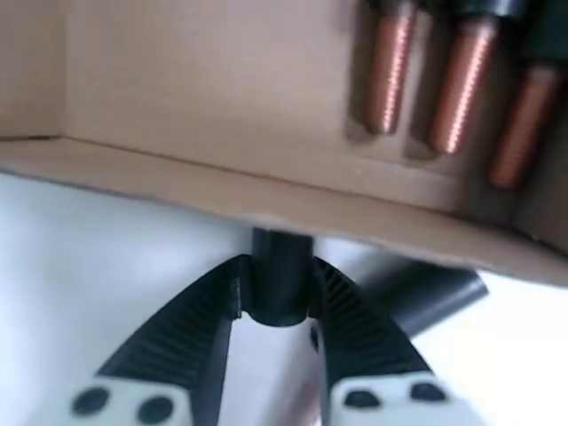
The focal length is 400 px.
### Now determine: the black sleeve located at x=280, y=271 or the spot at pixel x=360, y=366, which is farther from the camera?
the black sleeve located at x=280, y=271

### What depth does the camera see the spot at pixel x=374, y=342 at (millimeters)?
91 mm

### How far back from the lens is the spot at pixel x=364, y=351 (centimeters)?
8.8 cm

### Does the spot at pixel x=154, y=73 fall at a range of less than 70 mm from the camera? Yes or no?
no

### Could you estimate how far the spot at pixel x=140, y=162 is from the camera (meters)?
0.102 m

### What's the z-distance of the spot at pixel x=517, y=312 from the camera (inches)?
4.7 in

